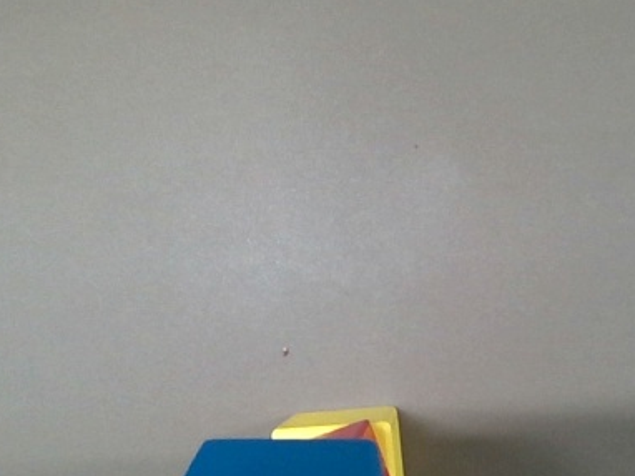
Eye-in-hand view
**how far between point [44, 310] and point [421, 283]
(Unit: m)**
About 0.19 meters, straight-line.

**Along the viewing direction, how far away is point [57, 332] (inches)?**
Its depth is about 13 inches.

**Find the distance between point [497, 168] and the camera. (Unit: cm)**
It's about 30 centimeters away.

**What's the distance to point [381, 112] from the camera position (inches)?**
Roughly 12 inches.

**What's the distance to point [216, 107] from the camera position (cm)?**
Roughly 33 centimeters from the viewpoint.

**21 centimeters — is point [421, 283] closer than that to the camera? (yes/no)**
No.

